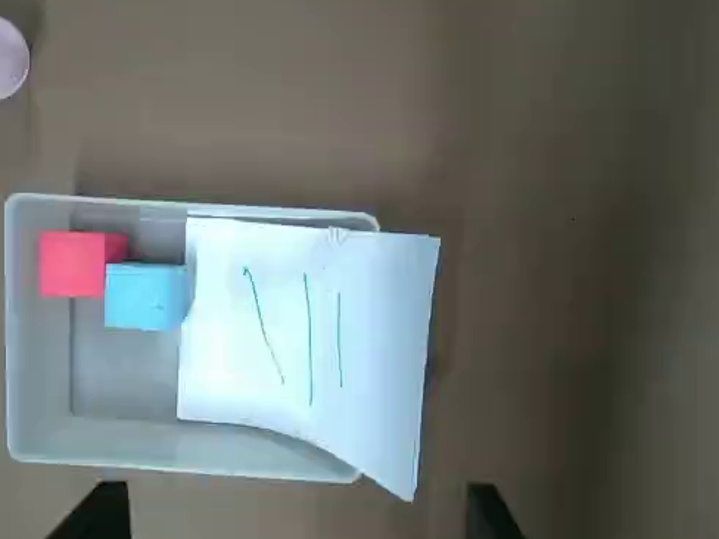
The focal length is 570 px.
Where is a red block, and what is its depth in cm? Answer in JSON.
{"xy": [74, 255], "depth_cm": 53.4}
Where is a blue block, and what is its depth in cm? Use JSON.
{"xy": [146, 295], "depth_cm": 53.8}
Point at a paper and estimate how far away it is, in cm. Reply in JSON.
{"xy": [307, 324], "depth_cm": 59.9}
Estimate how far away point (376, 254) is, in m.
0.427
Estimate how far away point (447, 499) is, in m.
0.622
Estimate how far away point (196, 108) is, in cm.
57.7
